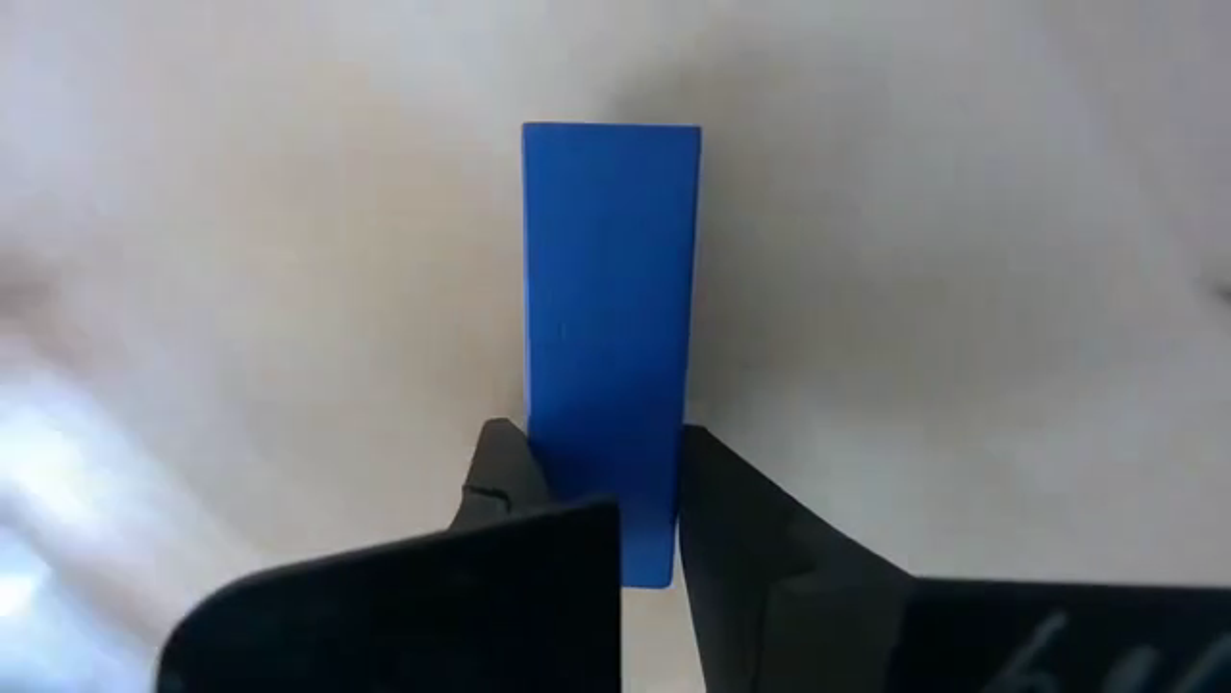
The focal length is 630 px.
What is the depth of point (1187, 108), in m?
0.098
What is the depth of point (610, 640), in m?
0.054
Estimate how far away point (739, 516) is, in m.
0.072
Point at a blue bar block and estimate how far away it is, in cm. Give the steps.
Position in the image: (608, 174)
Edge pixels: (527, 355), (687, 355)
Size in pixels = 687 - 527 = 160 px
Actual size ~ 2.2 cm
Distance = focal length * actual size / size in pixels = 630 * 2.2 / 160 = 8.7 cm
